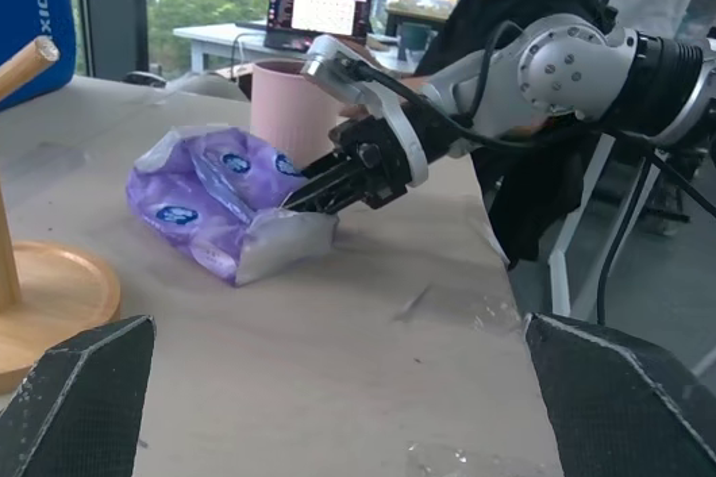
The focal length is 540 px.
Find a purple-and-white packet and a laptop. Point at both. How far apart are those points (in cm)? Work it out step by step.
Purple-and-white packet: pixel (214, 184), depth ≈ 34.6 cm
Laptop: pixel (322, 14), depth ≈ 149.6 cm
Offset in the image plane ≈ 74.4 cm
Depth offset = 149.6 - 34.6 = 115.0 cm
Total distance = sqrt(offset in the image plane^2 + depth offset^2) = sqrt(74.4^2 + 115.0^2) = 137.0 cm
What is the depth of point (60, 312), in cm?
26.3
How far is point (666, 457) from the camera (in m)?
0.07
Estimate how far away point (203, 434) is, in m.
0.22
